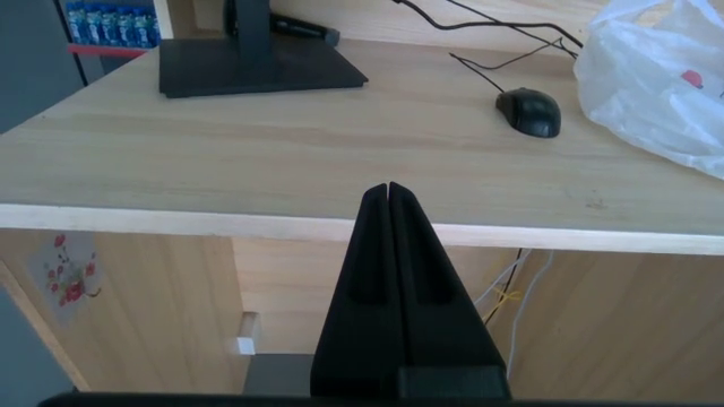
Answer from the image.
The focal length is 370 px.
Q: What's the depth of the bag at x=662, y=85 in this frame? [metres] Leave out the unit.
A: 0.33
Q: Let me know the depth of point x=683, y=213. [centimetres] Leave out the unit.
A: 27
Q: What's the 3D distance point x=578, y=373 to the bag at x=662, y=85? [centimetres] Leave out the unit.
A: 62
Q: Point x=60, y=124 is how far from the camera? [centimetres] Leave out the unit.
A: 31
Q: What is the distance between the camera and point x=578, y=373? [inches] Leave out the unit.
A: 29
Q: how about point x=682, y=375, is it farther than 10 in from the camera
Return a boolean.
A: true
